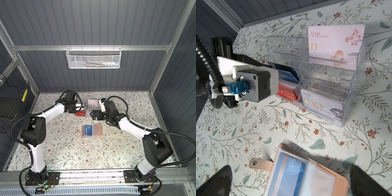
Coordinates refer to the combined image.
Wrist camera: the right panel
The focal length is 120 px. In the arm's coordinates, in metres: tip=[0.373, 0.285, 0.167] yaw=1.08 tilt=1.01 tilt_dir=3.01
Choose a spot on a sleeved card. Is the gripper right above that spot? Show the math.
Sleeved card: pixel (287, 177)
Going straight down, the gripper lands at: (329, 167)
Gap right in the picture ~ -0.081 m
Gap up in the picture ~ -0.015 m
Picture right, in the arm's axes = (cos(yaw), sin(yaw)) = (cos(1.08), sin(1.08)) = (0.471, 0.882)
Picture up, in the arm's axes = (-sin(yaw), cos(yaw)) = (-0.882, 0.471)
Move = gap right * picture right + gap up * picture up = -0.081 * (0.471, 0.882) + (-0.015) * (-0.882, 0.471) = (-0.025, -0.079) m
New position = tip + move = (0.373, 0.285) + (-0.025, -0.079) = (0.348, 0.206) m
Length of the move = sqrt((-0.025)**2 + (-0.079)**2) = 0.083 m
Lined up (within 0.02 m)? 0.083 >= 0.02, so no
